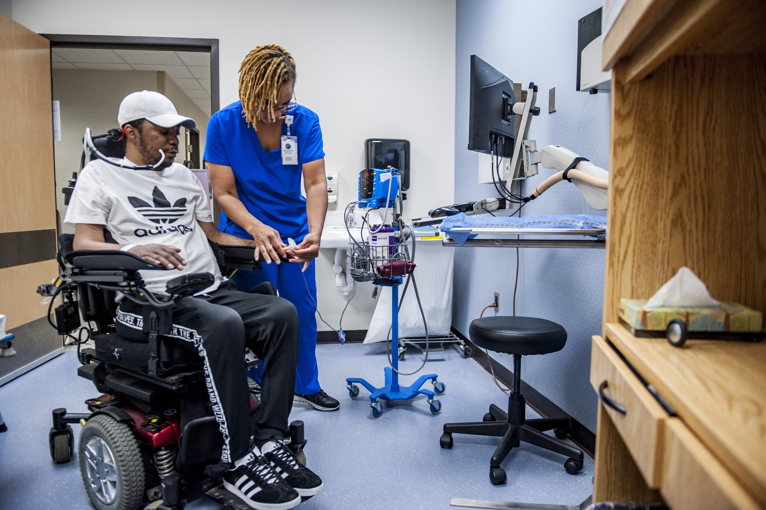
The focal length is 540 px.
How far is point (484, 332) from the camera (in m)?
2.12
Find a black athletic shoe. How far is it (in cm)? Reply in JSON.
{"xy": [260, 484], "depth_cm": 165.3}
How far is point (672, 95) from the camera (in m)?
1.08
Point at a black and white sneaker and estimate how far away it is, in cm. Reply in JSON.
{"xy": [292, 468], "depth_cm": 172.9}
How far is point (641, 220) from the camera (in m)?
1.09
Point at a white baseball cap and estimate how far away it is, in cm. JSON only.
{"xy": [152, 110], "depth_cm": 194.1}
